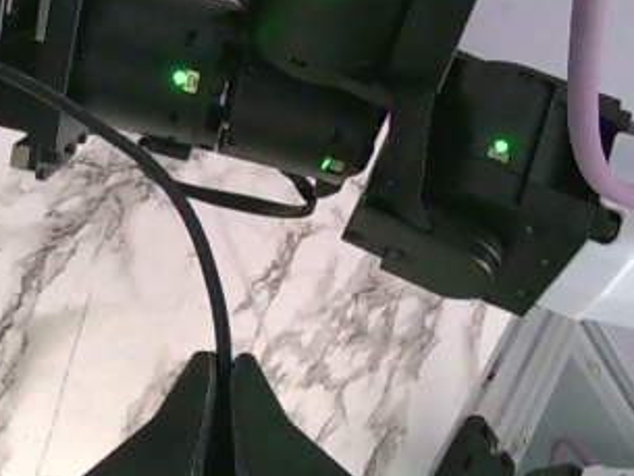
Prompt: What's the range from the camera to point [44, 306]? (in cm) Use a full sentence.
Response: The depth of point [44, 306] is 45.6cm.

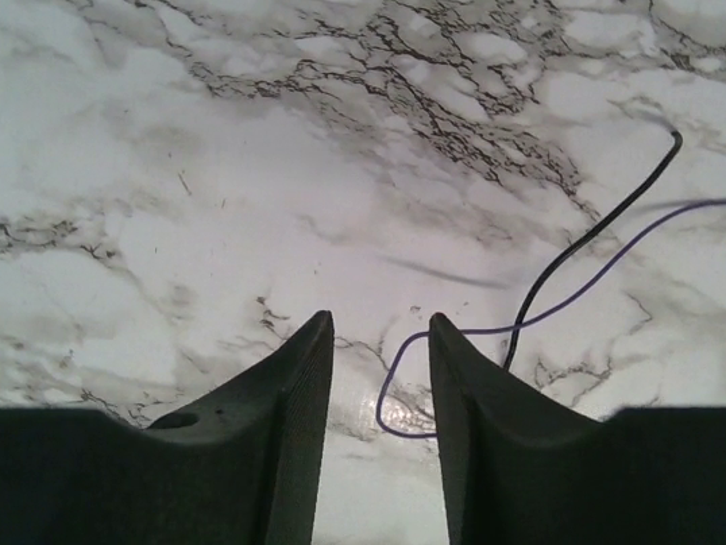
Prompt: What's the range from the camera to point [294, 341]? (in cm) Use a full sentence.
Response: The depth of point [294, 341] is 12.0cm.

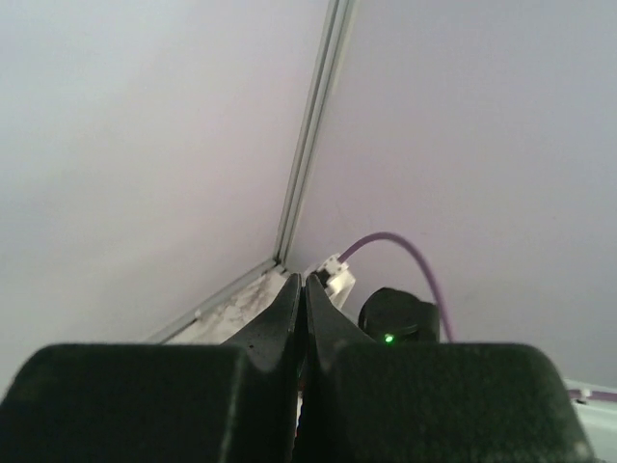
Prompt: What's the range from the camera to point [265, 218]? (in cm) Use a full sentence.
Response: The depth of point [265, 218] is 90.2cm.

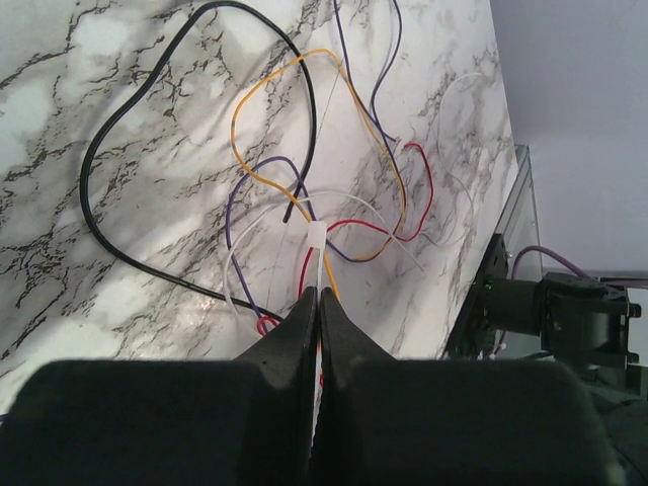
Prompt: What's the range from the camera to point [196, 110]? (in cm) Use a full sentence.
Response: The depth of point [196, 110] is 18.0cm.

